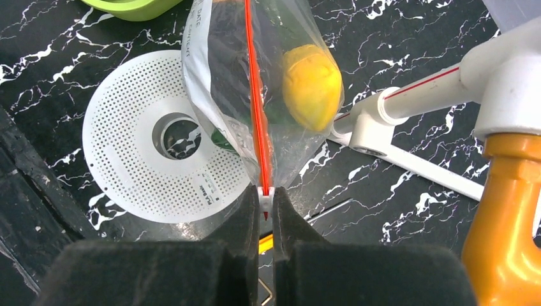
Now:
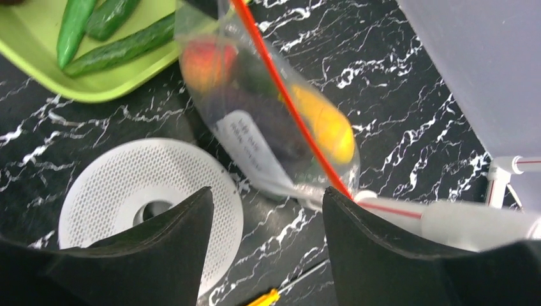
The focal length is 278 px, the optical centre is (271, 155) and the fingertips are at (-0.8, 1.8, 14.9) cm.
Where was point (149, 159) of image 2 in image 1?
[168, 71]
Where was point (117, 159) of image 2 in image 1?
[136, 69]
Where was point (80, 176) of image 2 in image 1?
[101, 84]
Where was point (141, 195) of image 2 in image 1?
[159, 106]
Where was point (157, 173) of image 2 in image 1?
[175, 85]
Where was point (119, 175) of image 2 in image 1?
[138, 85]
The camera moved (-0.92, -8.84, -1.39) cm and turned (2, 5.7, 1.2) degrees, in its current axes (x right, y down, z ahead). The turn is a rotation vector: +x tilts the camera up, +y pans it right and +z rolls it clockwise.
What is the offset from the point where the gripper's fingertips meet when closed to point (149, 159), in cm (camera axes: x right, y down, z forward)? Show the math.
Same point in image 1: (168, 71)
Lens distortion: small
Without the rotation = (168, 71) rotated by (-2, -5.7, -1.2) degrees = (135, 81)
Shift in y = 81 - 159 = -78 px
Pixels from centre = 81 - 155 = -74 px
Depth = (focal length × move down - pixels from centre × move ahead) / shift = (278 × (-8.84) - (-74) × (-1.39)) / (-78) = (-2457.52 - 102.86) / (-78) = -2560.38 / (-78) = 32.8 cm
Right of the camera = (x - centre x) × depth / focal length = (149 - 271) × 32.8 / 278 = -14.4 cm
Down from the camera = (y - centre y) × depth / focal length = (159 - 155) × 32.8 / 278 = 0.5 cm
From the fingertips = (right, down, depth) - fingertips = (-14.4, 0.5, 32.8) - (-0.8, 1.8, 14.9) = (-13.6, -1.3, 17.9) cm
Between the fingers? no
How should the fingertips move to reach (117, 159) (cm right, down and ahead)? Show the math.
Same point in image 1: (136, 69)
Lens distortion: small
Without the rotation = (136, 69) rotated by (-2, -5.7, -1.2) degrees = (100, 78)
Shift in y = 78 - 159 = -81 px
Pixels from centre = 78 - 155 = -77 px
Depth = (focal length × move down - pixels from centre × move ahead) / shift = (278 × (-8.84) - (-77) × (-1.39)) / (-81) = (-2457.52 - 107.03) / (-81) = -2564.55 / (-81) = 31.7 cm
Right of the camera ≈ -17.8 cm
Down from the camera ≈ 0.4 cm
From the fingertips = (right, down, depth) - fingertips = (-17.8, 0.4, 31.7) - (-0.8, 1.8, 14.9) = (-17.0, -1.4, 16.8) cm
Between the fingers? no
